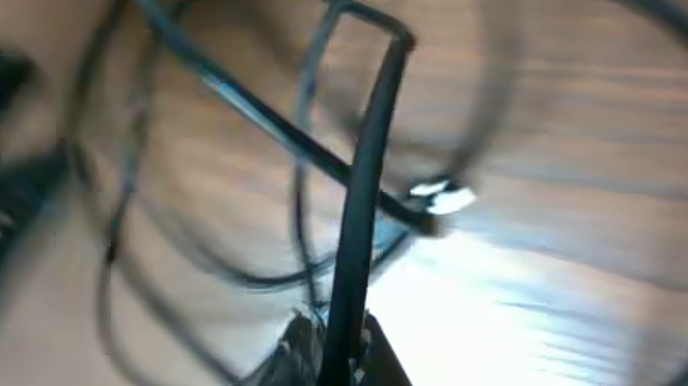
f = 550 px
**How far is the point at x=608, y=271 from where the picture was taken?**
Maybe 19.3cm.

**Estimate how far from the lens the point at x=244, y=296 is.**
The point at x=244, y=296 sits about 26.0cm away.

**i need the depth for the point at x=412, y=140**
Roughly 21.3cm from the viewpoint.

